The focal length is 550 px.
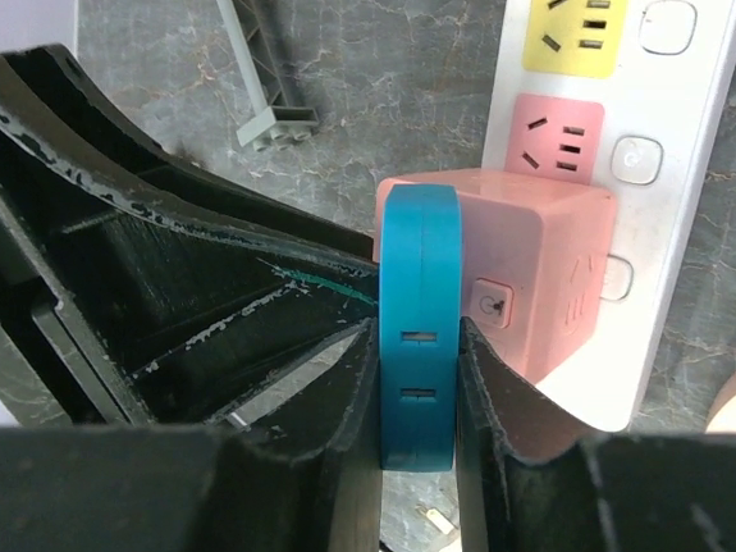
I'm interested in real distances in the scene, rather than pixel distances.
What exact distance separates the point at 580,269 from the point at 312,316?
0.084 metres

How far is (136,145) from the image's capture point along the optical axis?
0.550ft

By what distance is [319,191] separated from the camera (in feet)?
1.047

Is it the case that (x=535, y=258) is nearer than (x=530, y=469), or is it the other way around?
(x=530, y=469)

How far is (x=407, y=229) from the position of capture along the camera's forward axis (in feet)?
0.371

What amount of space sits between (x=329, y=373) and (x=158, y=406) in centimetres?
6.8

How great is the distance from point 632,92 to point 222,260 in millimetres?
139

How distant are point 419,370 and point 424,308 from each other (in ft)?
0.044

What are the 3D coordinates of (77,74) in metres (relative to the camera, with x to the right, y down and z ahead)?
(-0.082, -0.057, 0.165)

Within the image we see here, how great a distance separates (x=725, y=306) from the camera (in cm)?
19.3

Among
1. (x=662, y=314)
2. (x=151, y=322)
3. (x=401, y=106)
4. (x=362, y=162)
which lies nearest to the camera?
(x=151, y=322)

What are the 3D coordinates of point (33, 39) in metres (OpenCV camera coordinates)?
(-0.288, -0.206, 0.506)

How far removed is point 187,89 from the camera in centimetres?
38.0

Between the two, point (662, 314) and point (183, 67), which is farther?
point (183, 67)

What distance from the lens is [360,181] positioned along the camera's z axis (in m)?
0.297

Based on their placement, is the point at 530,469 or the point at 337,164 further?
the point at 337,164

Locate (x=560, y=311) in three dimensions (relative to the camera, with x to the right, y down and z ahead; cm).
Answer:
(5.9, 1.1, 16.3)

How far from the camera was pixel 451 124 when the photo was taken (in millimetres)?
254

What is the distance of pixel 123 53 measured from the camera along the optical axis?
420mm

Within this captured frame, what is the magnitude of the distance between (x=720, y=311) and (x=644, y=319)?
3.5 cm

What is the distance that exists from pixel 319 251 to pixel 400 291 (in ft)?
0.173

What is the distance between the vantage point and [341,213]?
312mm

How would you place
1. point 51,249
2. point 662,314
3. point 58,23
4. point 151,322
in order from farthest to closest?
point 58,23
point 662,314
point 151,322
point 51,249
